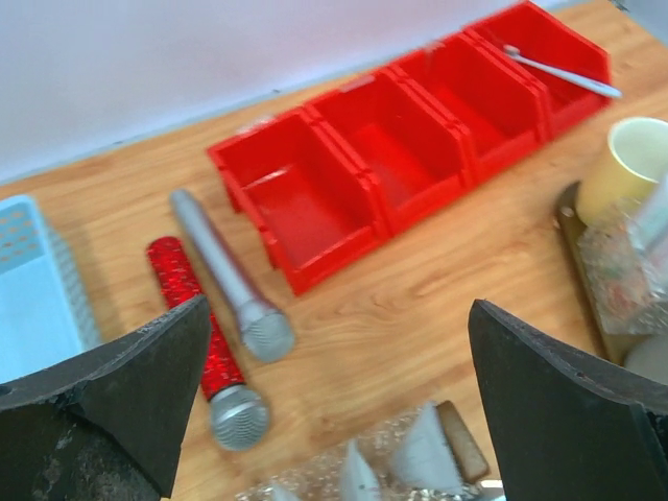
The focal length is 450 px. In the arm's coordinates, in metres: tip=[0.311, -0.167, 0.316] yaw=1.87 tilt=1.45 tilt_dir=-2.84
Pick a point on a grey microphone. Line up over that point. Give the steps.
Grey microphone: pixel (266, 333)
Where the gripper would land: (350, 452)
Error right in the image ≈ -0.076 m
Error up in the image ≈ 0.095 m
Image right, in the arm's axes = (cos(yaw), sin(yaw)) = (cos(1.87), sin(1.87)) = (-0.295, 0.956)
Image up, in the arm's axes = (-sin(yaw), cos(yaw)) = (-0.956, -0.295)
Move = error right · image right + error up · image up = -0.076 · (-0.295, 0.956) + 0.095 · (-0.956, -0.295) = (-0.068, -0.101) m
Target = tip + move = (0.311, -0.167) + (-0.068, -0.101) = (0.243, -0.268) m
Distance to move = √((-0.068)² + (-0.101)²) = 0.122 m
Lined up to begin with (within 0.02 m)? 0.122 ≥ 0.02, so no
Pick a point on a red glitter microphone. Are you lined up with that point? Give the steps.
Red glitter microphone: pixel (239, 411)
Where the gripper would land: (350, 452)
Error right in the image ≈ -0.092 m
Error up in the image ≈ 0.024 m
Image right, in the arm's axes = (cos(yaw), sin(yaw)) = (cos(1.87), sin(1.87)) = (-0.295, 0.956)
Image up, in the arm's axes = (-sin(yaw), cos(yaw)) = (-0.956, -0.295)
Move = error right · image right + error up · image up = -0.092 · (-0.295, 0.956) + 0.024 · (-0.956, -0.295) = (0.004, -0.095) m
Target = tip + move = (0.311, -0.167) + (0.004, -0.095) = (0.315, -0.262) m
Distance to move = √(0.004² + (-0.095)²) = 0.095 m
Lined up (within 0.02 m)? 0.095 ≥ 0.02, so no
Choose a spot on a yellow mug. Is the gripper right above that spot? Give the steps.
Yellow mug: pixel (644, 141)
Where the gripper would land: (350, 452)
Error right in the image ≈ 0.292 m
Error up in the image ≈ 0.266 m
Image right, in the arm's axes = (cos(yaw), sin(yaw)) = (cos(1.87), sin(1.87)) = (-0.295, 0.956)
Image up, in the arm's axes = (-sin(yaw), cos(yaw)) = (-0.956, -0.295)
Move = error right · image right + error up · image up = 0.292 · (-0.295, 0.956) + 0.266 · (-0.956, -0.295) = (-0.340, 0.201) m
Target = tip + move = (0.311, -0.167) + (-0.340, 0.201) = (-0.029, 0.034) m
Distance to move = √((-0.340)² + 0.201²) = 0.395 m
Lined up (within 0.02 m)? 0.395 ≥ 0.02, so no
